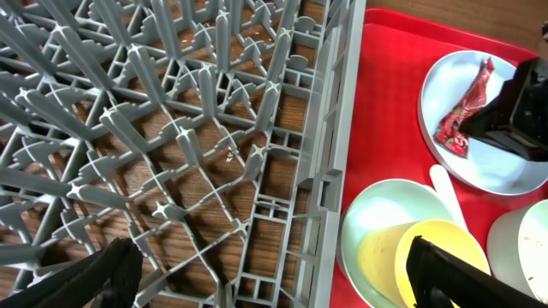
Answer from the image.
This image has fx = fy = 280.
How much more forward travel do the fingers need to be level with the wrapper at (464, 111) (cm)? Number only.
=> 24.4
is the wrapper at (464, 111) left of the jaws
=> no
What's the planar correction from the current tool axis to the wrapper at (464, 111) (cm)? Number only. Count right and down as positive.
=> 22.3, 2.5
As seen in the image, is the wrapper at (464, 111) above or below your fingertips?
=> above
